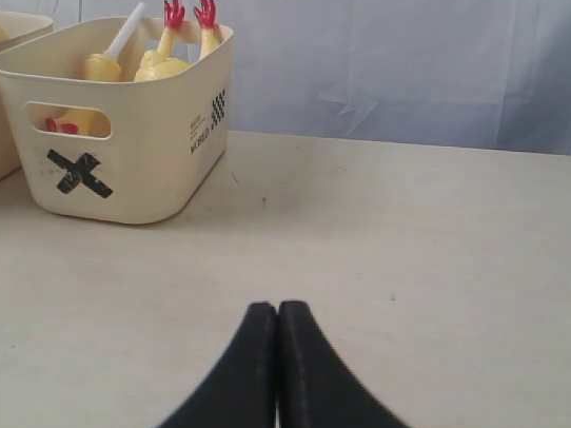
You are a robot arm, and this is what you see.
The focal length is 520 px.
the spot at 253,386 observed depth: 8.2 cm
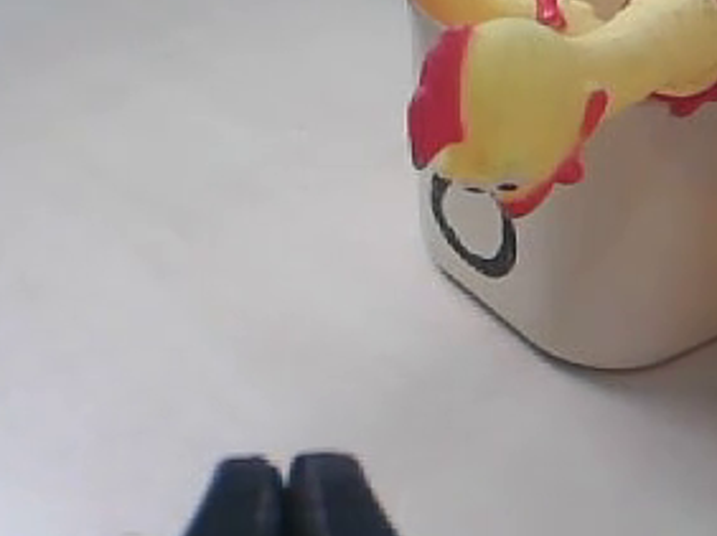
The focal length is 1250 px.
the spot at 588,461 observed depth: 52.6 cm
